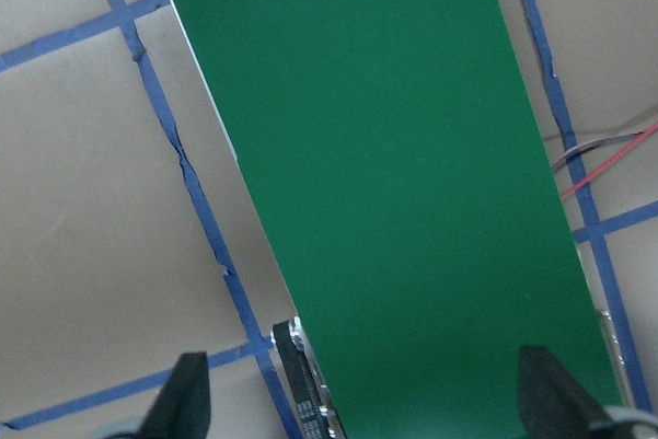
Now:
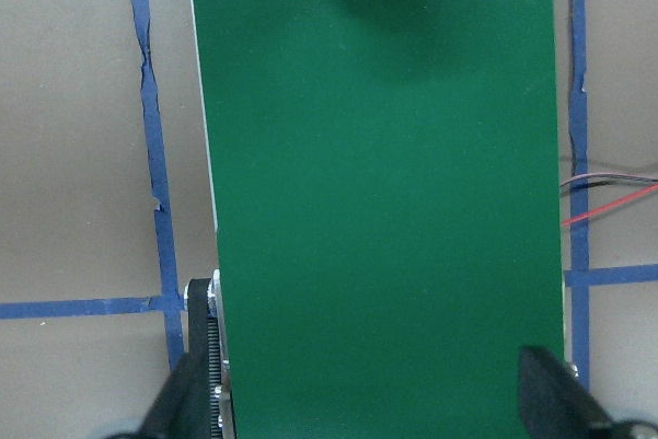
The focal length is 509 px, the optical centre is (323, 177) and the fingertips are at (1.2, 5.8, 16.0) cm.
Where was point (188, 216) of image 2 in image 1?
[253, 271]
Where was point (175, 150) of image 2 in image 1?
[226, 222]
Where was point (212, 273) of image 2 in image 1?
[291, 316]
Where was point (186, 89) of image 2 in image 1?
[221, 170]
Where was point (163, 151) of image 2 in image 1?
[217, 225]
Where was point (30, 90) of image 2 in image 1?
[93, 207]
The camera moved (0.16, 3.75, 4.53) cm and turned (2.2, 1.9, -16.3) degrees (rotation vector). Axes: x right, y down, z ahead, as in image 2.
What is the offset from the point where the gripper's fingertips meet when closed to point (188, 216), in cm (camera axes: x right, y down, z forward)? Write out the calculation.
In image 1: (253, 271)
Lens distortion: small
Corrected for the turn = (253, 271) rotated by (-2.2, -1.9, 16.3) degrees = (209, 266)
Parallax in y = 266 − 216 = 50 px
Pixels from centre = 266 − 177 = 89 px
Depth = (focal length × move down − pixels from centre × move ahead) / parallax = (509 × 3.75 − 89 × 4.53) / 50 = (1908.75 − 403.17) / 50 = 1505.58 / 50 = 30.1 cm
Right of the camera = (x − centre x) × depth / focal length = (188 − 323) × 30.1 / 509 = -8.0 cm
Down from the camera = (y − centre y) × depth / focal length = (216 − 177) × 30.1 / 509 = 2.3 cm
From the fingertips = (right, down, depth) − fingertips = (-8.0, 2.3, 30.1) − (1.2, 5.8, 16.0) = (-9.2, -3.5, 14.1) cm
Between the fingers? no
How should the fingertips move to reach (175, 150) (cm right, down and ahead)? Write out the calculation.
In image 1: (226, 222)
Lens distortion: small
Corrected for the turn = (226, 222) rotated by (-2.2, -1.9, 16.3) degrees = (197, 210)
Parallax in y = 210 − 150 = 60 px
Pixels from centre = 210 − 177 = 33 px
Depth = (focal length × move down − pixels from centre × move ahead) / parallax = (509 × 3.75 − 33 × 4.53) / 60 = (1908.75 − 149.49) / 60 = 1759.26 / 60 = 29.3 cm
Right of the camera = (x − centre x) × depth / focal length = (175 − 323) × 29.3 / 509 = -8.5 cm
Down from the camera = (y − centre y) × depth / focal length = (150 − 177) × 29.3 / 509 = -1.6 cm
From the fingertips = (right, down, depth) − fingertips = (-8.5, -1.6, 29.3) − (1.2, 5.8, 16.0) = (-9.7, -7.4, 13.3) cm
Between the fingers? no
